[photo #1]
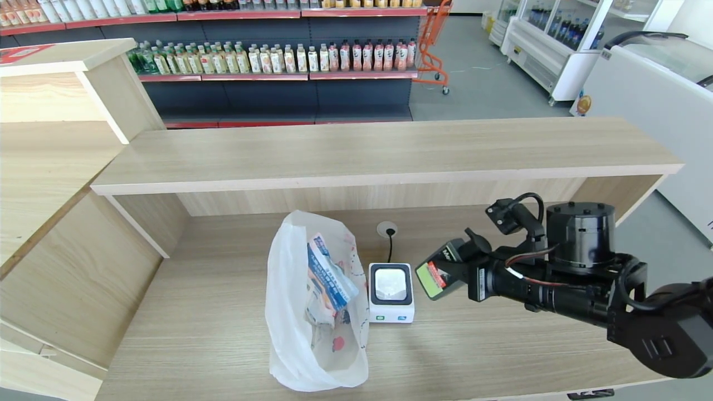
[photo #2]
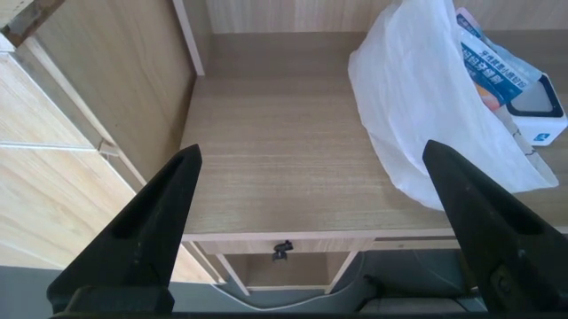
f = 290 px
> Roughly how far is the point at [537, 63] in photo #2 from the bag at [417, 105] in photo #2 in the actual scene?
They're about 43.8 centimeters apart.
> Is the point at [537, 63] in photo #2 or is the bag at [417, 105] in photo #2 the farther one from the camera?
The point at [537, 63] in photo #2 is further.
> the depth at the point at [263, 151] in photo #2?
Around 45.7 centimeters.
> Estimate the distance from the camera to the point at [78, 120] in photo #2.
29.8 centimeters, roughly.
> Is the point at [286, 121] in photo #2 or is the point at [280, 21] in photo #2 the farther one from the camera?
The point at [280, 21] in photo #2 is the farther one.
